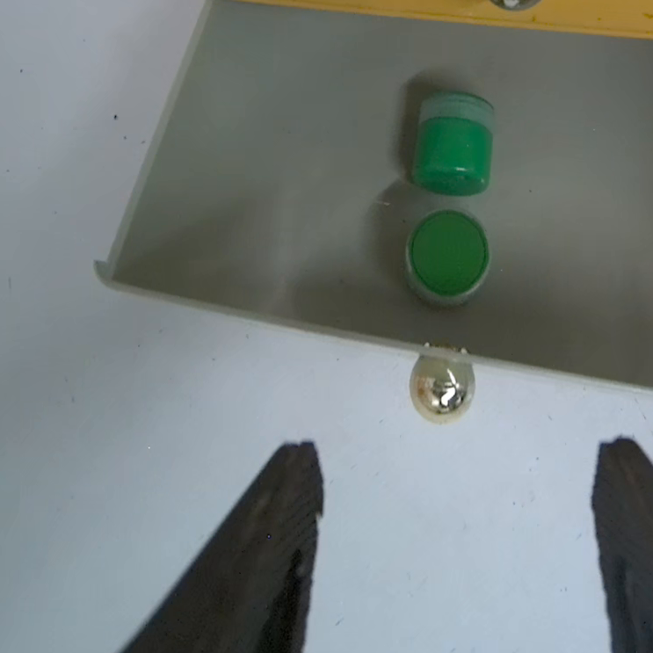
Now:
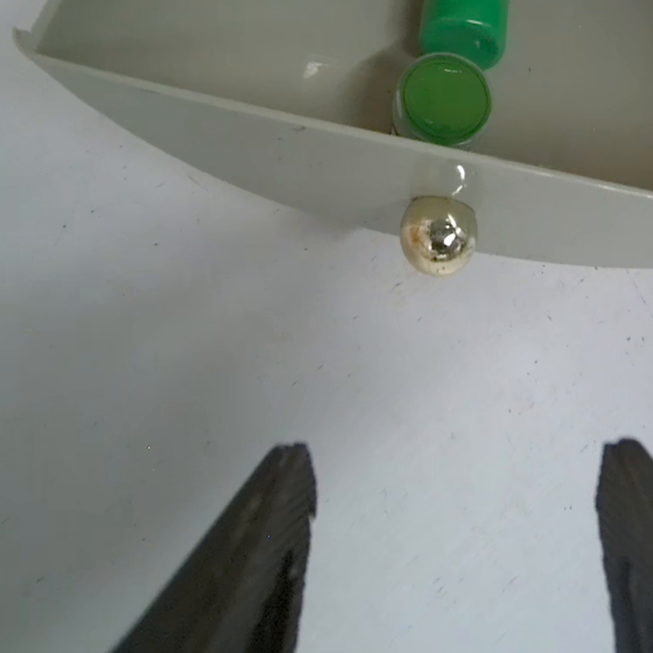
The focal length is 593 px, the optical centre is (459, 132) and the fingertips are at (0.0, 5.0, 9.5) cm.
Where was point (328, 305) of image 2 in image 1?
[358, 410]
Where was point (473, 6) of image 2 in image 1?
[461, 153]
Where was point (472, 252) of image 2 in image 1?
[470, 405]
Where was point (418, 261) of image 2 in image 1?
[425, 412]
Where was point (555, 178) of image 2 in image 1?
[540, 372]
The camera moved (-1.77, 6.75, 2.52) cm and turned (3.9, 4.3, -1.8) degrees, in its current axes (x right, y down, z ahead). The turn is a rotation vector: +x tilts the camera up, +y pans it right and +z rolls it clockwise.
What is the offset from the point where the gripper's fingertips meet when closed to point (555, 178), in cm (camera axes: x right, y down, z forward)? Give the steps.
Match in image 1: (540, 372)
Lens distortion: small
Corrected for the turn = (540, 372) rotated by (-3.9, -4.3, 1.8) degrees = (488, 420)
Parallax in y = 420 - 178 = 242 px
Pixels from centre = 420 - 132 = 288 px
Depth = (focal length · move down - pixels from centre · move ahead) / parallax = (593 · 6.75 - 288 · 2.52) / 242 = (4002.75 - 725.76) / 242 = 3276.99 / 242 = 13.5 cm
Right of the camera = (x - centre x) · depth / focal length = (555 - 459) · 13.5 / 593 = 2.2 cm
Down from the camera = (y - centre y) · depth / focal length = (178 - 132) · 13.5 / 593 = 1.0 cm
Offset = (right, down, depth) - fingertips = (2.2, 1.0, 13.5) - (0.0, 5.0, 9.5) = (2.2, -4.0, 4.0) cm
If I closed now, would that point be between the fingertips? no
